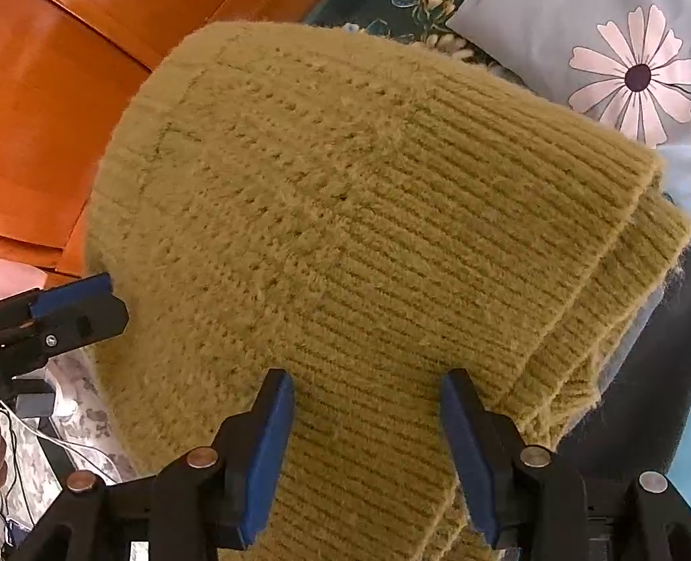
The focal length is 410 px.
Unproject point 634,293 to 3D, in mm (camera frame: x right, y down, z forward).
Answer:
(75, 4, 88)

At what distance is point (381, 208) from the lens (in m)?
0.117

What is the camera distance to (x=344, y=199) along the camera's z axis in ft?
0.404

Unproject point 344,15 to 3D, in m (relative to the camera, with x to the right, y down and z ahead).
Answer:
(-0.005, -0.339, 0.449)

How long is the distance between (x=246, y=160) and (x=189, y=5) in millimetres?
360

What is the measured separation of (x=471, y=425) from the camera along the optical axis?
0.085 meters

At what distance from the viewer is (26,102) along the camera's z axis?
283mm

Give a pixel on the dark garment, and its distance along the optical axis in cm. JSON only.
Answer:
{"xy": [667, 376], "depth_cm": 13.3}

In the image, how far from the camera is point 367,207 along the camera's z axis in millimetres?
119

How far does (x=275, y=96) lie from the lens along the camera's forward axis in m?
0.140

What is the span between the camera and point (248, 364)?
135 millimetres

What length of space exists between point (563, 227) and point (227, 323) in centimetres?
11.2

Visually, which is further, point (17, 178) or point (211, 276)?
point (17, 178)

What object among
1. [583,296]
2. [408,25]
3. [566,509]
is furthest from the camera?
[408,25]

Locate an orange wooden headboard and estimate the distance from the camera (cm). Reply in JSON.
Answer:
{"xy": [64, 13], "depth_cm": 25.7}

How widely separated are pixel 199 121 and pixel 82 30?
288 mm

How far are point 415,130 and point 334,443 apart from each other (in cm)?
9.6

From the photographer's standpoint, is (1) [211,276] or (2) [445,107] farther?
(1) [211,276]

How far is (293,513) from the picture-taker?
0.392 ft
